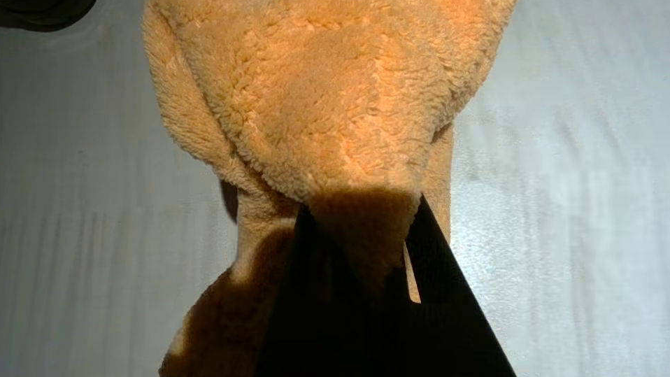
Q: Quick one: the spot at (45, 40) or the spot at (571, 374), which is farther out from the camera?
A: spot at (45, 40)
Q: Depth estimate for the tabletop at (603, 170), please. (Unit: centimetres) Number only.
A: 25.2
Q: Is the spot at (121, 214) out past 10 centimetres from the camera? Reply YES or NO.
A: YES
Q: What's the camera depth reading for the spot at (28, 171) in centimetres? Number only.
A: 26.0
